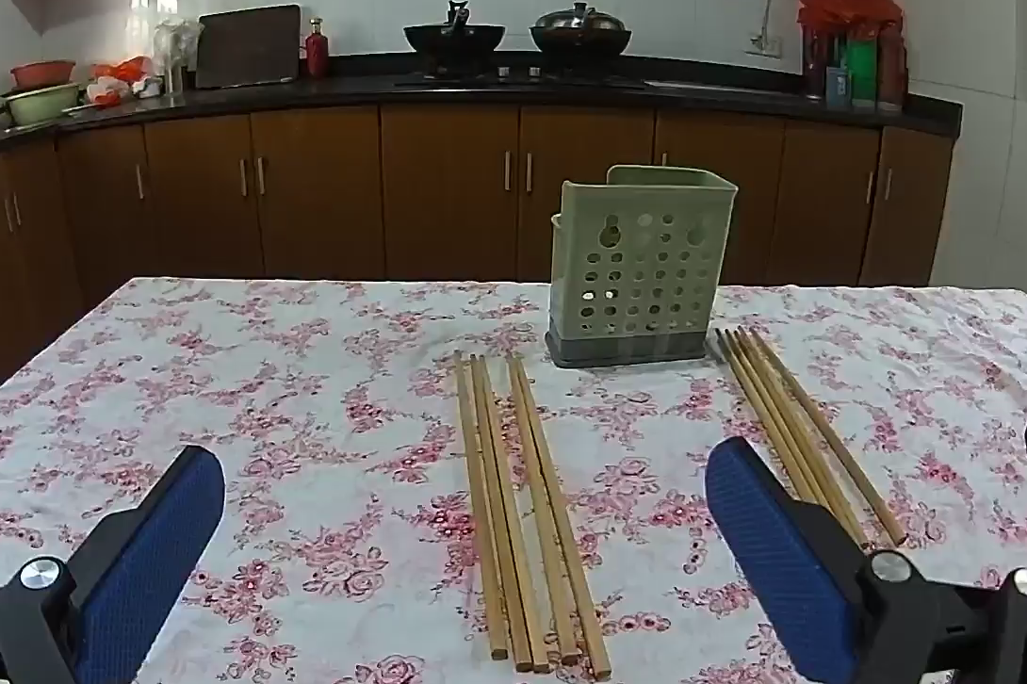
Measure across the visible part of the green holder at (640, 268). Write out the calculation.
Physical span ≈ 15.8 cm
Opposite edges: (634, 364), (647, 166)
Span in pixels = √((647 − 634)² + (364 − 166)²) = 198 px
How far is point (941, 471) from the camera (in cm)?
28.2
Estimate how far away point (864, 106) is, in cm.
161.7
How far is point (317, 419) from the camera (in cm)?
37.2
